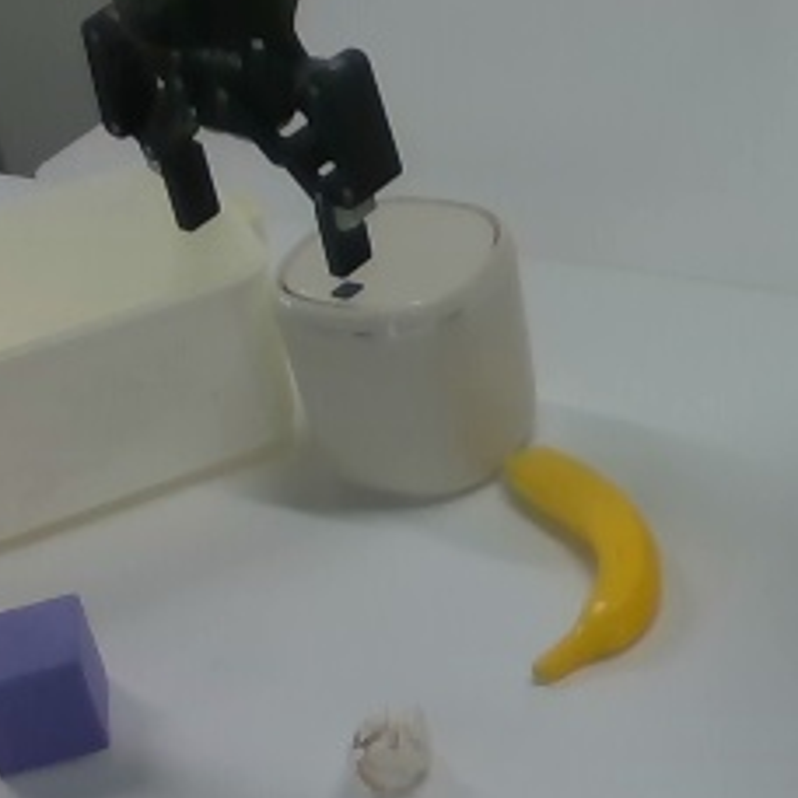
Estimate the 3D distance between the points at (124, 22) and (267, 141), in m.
0.074
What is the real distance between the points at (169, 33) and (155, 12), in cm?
1.0
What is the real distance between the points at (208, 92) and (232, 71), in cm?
2.2
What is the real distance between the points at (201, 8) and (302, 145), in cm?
7.4
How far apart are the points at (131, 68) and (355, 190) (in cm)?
13.3
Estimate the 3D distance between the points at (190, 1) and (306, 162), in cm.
8.4
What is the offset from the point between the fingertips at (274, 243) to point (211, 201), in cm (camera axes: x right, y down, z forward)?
-3.3, -2.1, 2.3
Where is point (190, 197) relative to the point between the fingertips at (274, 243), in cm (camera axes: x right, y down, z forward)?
-4.0, -2.1, 1.1
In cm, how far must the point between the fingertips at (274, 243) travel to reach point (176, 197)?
4.9
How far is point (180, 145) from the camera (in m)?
0.947
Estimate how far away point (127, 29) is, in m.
0.860
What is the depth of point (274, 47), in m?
0.864
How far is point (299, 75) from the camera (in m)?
0.866
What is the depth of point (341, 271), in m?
0.915
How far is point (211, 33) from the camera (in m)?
0.847
